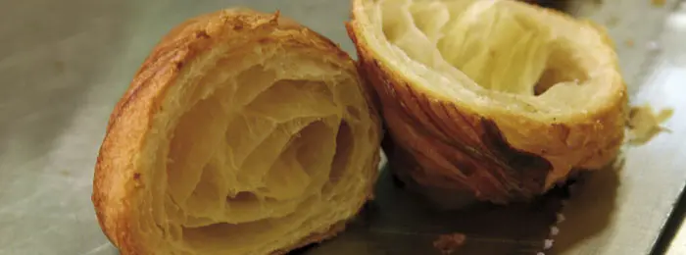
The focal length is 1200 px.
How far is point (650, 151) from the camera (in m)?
0.283
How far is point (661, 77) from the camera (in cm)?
30.6
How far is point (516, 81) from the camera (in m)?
0.272
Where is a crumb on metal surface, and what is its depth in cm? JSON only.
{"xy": [646, 124], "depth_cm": 29.0}
